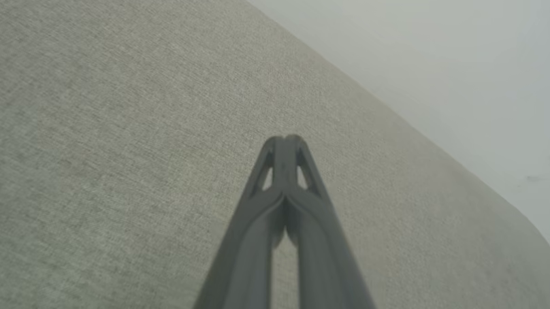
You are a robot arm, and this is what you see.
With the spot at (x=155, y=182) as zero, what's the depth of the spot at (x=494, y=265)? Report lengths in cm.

18.6cm

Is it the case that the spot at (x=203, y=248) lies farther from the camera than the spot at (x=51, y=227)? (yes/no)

yes

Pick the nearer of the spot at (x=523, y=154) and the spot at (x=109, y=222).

the spot at (x=109, y=222)

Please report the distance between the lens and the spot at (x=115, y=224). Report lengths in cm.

16.9cm

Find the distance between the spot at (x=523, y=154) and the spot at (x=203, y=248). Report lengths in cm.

83.7cm

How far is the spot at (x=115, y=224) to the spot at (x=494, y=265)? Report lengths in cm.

40.4cm

